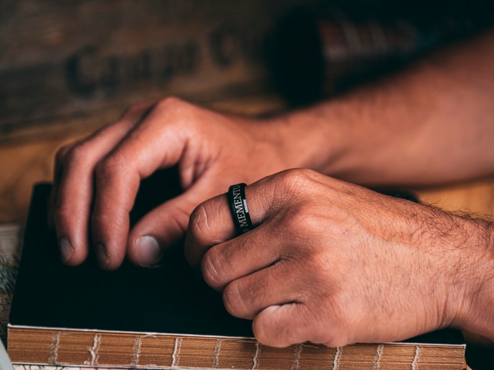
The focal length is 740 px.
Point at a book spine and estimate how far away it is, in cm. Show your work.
Pixel: (214, 353)
Endpoints: (9, 347), (463, 359)
Apparent size = √((463 − 9)² + (359 − 347)²) = 454 px
True size ≈ 20.7 cm
Depth = focal length × true size / apparent size = 740 × 20.7 / 454 = 33.7 cm
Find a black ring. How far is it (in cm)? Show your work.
Pixel: (239, 208)
Endpoints: (235, 184), (244, 232)
Apparent size = √((244 − 235)² + (232 − 184)²) = 49 px
True size ≈ 2.2 cm
Depth = focal length × true size / apparent size = 740 × 2.2 / 49 = 33.2 cm
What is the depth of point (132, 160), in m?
0.381
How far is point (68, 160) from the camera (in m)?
0.397
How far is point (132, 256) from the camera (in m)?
0.373
